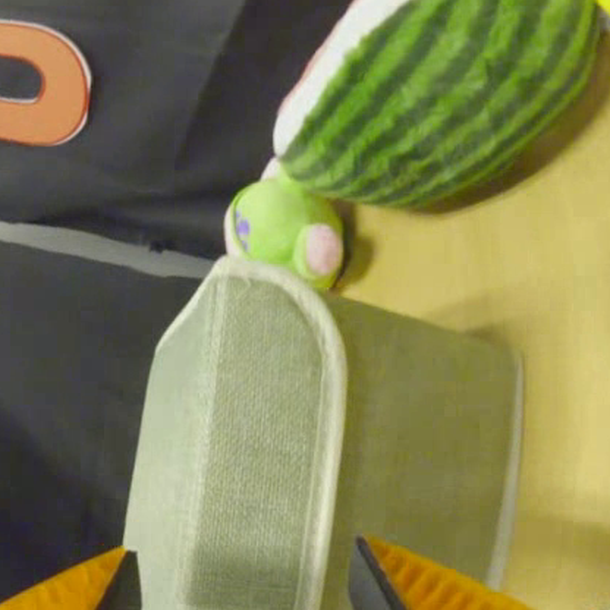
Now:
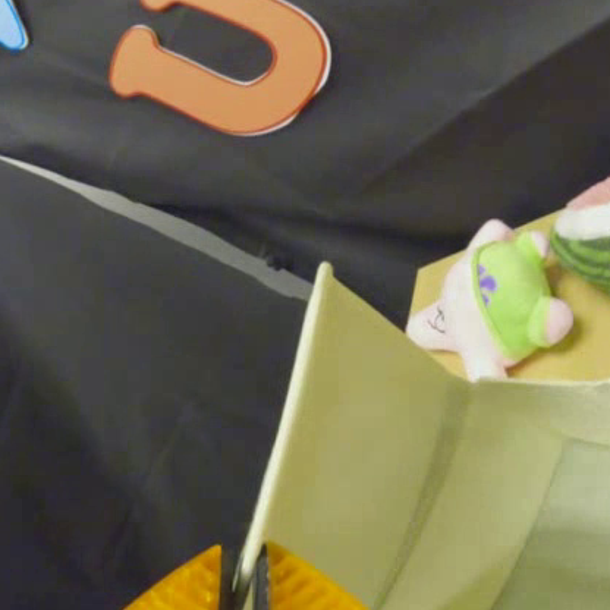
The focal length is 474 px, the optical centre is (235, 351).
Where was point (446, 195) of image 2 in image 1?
[255, 141]
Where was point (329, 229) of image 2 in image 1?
[177, 203]
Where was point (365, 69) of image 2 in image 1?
[115, 53]
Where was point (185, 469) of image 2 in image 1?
[121, 459]
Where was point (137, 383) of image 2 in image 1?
[54, 386]
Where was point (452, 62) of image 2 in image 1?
[178, 17]
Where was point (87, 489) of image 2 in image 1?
[37, 491]
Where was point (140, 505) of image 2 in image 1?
[89, 498]
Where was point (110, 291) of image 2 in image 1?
[10, 308]
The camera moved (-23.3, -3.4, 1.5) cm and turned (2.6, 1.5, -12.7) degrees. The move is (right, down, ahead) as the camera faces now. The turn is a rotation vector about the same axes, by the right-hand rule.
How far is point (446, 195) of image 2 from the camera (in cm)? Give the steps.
In image 1: (255, 141)
Lens distortion: too large to triangulate
Depth ≈ 62.4 cm
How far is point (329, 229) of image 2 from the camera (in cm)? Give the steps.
In image 1: (177, 203)
Lens distortion: too large to triangulate
Depth ≈ 83.3 cm
